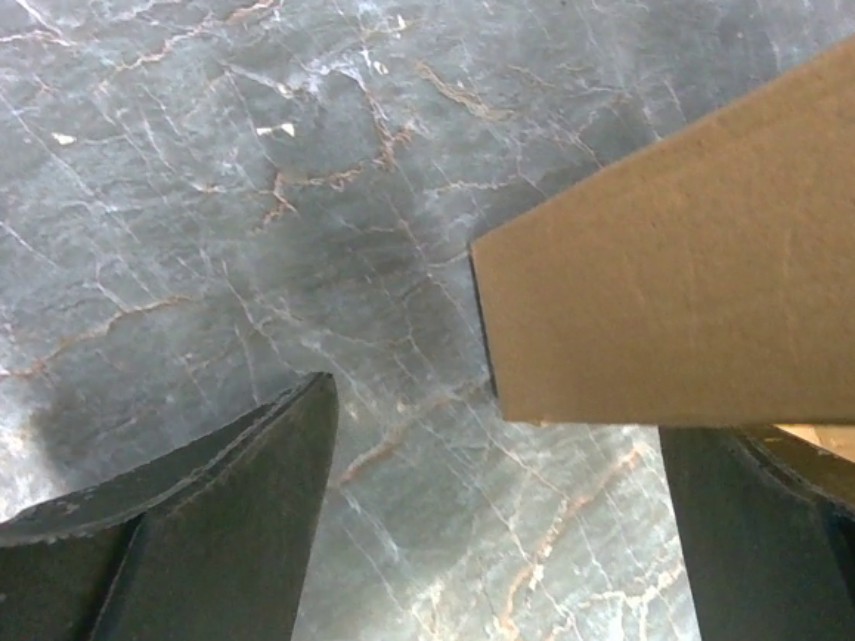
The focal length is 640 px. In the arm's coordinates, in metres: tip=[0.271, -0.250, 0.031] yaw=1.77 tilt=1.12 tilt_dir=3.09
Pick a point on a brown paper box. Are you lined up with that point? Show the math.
Brown paper box: at (839, 262)
Spot straight below the gripper: (455, 392)
Gap right in the image ≈ 0.011 m
Gap up in the image ≈ 0.012 m
Image right, in the arm's axes = (cos(yaw), sin(yaw)) = (cos(1.77), sin(1.77)) = (-0.198, 0.980)
Image up, in the arm's axes = (-sin(yaw), cos(yaw)) = (-0.980, -0.198)
Move = gap right * image right + gap up * image up = 0.011 * (-0.198, 0.980) + 0.012 * (-0.980, -0.198) = (-0.014, 0.008) m
Goal = tip + move = (0.271, -0.250) + (-0.014, 0.008) = (0.257, -0.242) m
Length of the move = sqrt((-0.014)^2 + 0.008^2) = 0.016 m
Lined up (within 0.02 m)? 0.016 < 0.02, so yes
